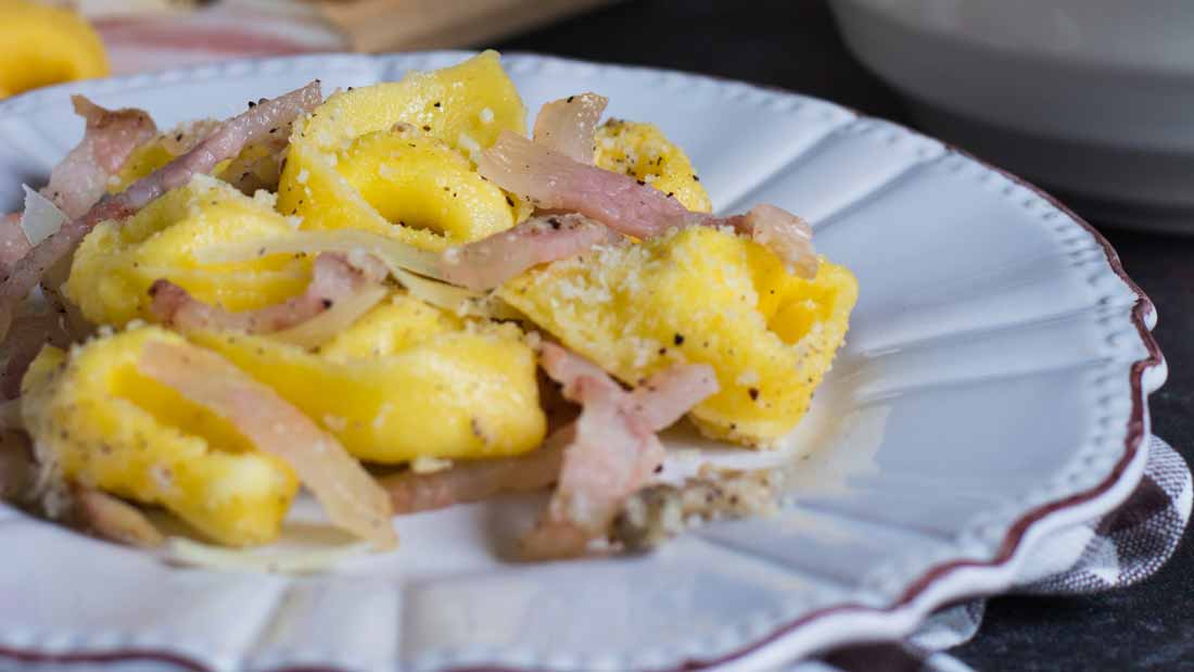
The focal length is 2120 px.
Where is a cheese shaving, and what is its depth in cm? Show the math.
Position in the image: (257, 559)
Edges: (162, 556), (367, 552)
Apparent size = √((367 − 162)² + (556 − 552)²) = 205 px
Real size ≈ 3.1 cm
Distance from the camera = focal length × real size ÷ apparent size = 2120 × 3.1 ÷ 205 = 32.1 cm
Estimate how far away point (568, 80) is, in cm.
50.4
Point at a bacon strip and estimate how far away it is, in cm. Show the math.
Position in the image: (631, 201)
Edges: (480, 160), (814, 253)
Apparent size = √((814 − 480)² + (253 − 160)²) = 347 px
Real size ≈ 6.3 cm
Distance from the camera = focal length × real size ÷ apparent size = 2120 × 6.3 ÷ 347 = 38.5 cm
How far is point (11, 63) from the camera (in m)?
0.503
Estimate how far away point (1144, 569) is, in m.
0.363
